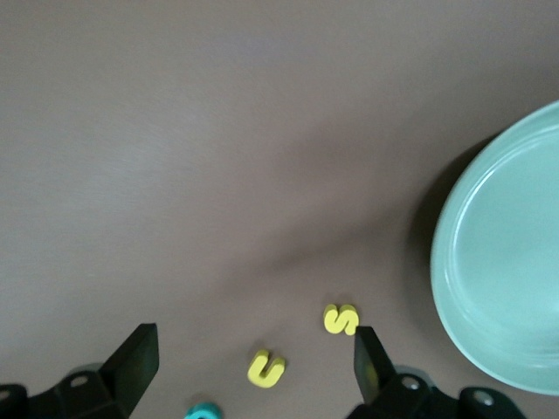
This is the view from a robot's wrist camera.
Less than 400 mm from the camera: is that where the surface at (x=296, y=141) is?
Answer: Yes.
What's the depth of the surface at (x=472, y=206) in this frame?
Answer: Approximately 221 mm.
Guess how far the surface at (x=353, y=340) is from the lens.
Answer: Approximately 248 mm.
need distance the surface at (x=18, y=17) to the surface at (x=296, y=141)
Answer: Approximately 189 mm.
what is distance of the surface at (x=360, y=92) to the camera
Answer: Approximately 213 mm.
Compute the depth of the surface at (x=334, y=277) in camera coordinates.
Answer: Approximately 239 mm.
